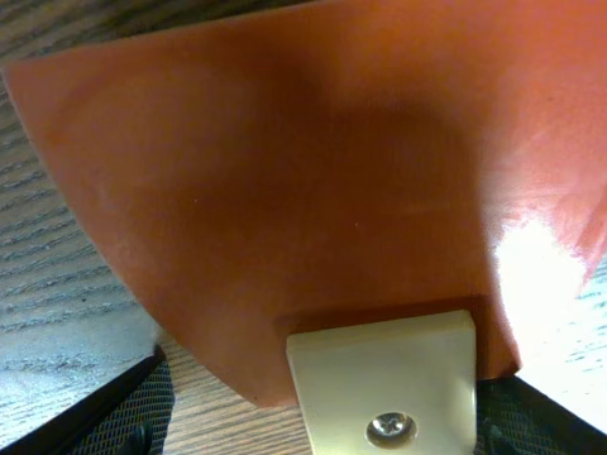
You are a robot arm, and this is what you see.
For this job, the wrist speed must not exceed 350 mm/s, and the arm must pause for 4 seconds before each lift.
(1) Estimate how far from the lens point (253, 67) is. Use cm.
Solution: 6.7
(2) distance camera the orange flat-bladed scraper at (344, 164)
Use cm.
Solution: 7.2
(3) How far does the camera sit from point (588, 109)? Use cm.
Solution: 6.8
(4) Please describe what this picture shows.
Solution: The picture shows a close view of a glossy orange, flat, flared piece with a cream block bearing a screw at its narrow end, above a wood-grained surface, with dark textured parts at the lower corners.
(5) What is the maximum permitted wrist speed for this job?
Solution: The maximum permitted wrist speed is 350 mm/s.
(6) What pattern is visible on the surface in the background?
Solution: Wood grain
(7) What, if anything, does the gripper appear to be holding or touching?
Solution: The gripper appears to be holding a flat orange piece that resembles a scraper, near its cream-coloured block.
